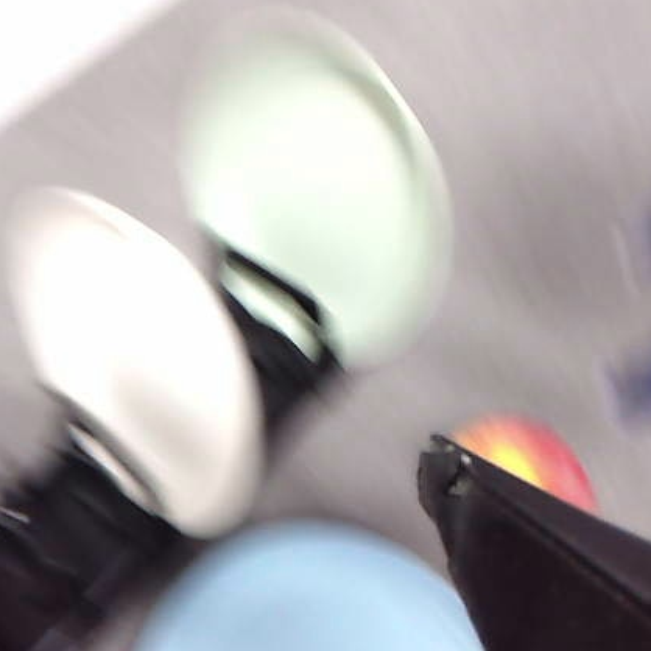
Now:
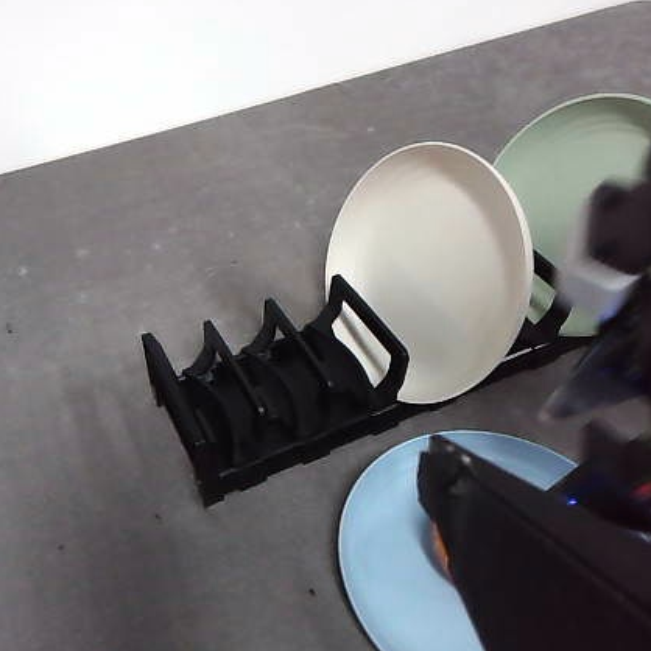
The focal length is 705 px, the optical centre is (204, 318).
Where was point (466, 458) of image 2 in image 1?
on the gripper
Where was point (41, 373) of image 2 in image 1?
out of view
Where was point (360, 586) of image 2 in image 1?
out of view
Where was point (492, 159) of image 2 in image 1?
hidden
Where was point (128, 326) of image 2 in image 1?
out of view
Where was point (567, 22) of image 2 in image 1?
out of view
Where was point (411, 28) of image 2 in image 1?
[117, 6]
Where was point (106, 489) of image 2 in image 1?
out of view
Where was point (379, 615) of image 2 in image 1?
out of view
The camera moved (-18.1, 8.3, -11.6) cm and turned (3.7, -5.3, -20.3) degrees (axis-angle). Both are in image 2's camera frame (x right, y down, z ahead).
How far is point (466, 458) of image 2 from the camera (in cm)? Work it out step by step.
Match in image 1: it moves with the camera, so can't triangulate
Depth by eye ≈ 11.9 cm
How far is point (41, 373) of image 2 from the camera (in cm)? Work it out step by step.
Match in image 1: out of view, so can't triangulate
Depth by eye ≈ 64.0 cm
